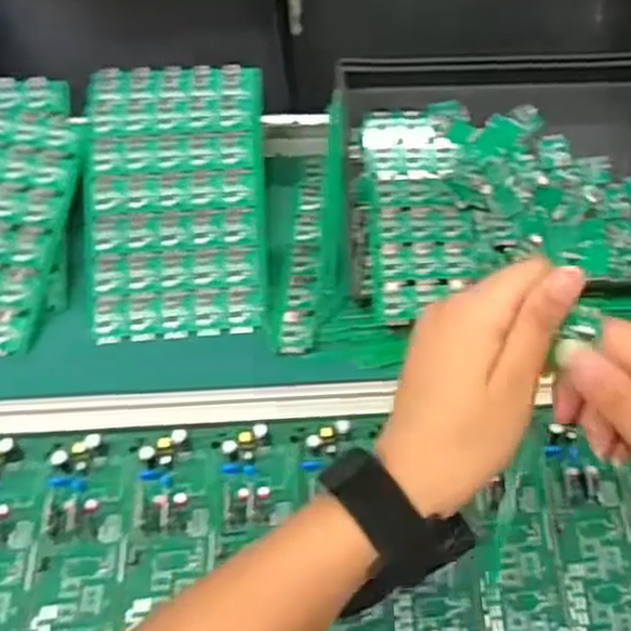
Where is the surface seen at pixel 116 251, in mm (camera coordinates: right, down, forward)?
(-125, -42, 543)

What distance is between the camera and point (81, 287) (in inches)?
21.27

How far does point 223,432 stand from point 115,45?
29.7 centimetres

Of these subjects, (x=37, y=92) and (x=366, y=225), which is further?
(x=37, y=92)

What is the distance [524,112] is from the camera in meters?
0.554

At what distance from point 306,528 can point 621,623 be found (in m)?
0.225

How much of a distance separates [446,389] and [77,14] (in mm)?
418

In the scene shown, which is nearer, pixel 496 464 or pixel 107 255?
pixel 496 464

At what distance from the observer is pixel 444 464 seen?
304 mm

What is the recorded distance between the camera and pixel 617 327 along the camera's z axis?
30.6 cm

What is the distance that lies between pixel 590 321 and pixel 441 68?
1.008ft

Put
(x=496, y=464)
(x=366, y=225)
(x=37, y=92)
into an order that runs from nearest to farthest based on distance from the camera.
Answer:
(x=496, y=464)
(x=366, y=225)
(x=37, y=92)

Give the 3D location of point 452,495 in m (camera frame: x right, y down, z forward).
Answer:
(0.053, 0.069, 0.304)

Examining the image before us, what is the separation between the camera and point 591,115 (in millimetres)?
553

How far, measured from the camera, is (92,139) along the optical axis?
22.08 inches

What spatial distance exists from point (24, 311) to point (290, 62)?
27.3 cm

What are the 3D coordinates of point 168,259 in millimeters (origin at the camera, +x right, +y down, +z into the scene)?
(-93, -37, 542)

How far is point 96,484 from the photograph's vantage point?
0.487 metres

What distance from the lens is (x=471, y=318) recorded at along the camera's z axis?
31.0 centimetres

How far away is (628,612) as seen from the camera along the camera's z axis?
1.431 feet

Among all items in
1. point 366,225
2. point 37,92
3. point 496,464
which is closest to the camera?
point 496,464

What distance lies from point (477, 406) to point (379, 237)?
0.229 m

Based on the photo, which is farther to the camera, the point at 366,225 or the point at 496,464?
the point at 366,225
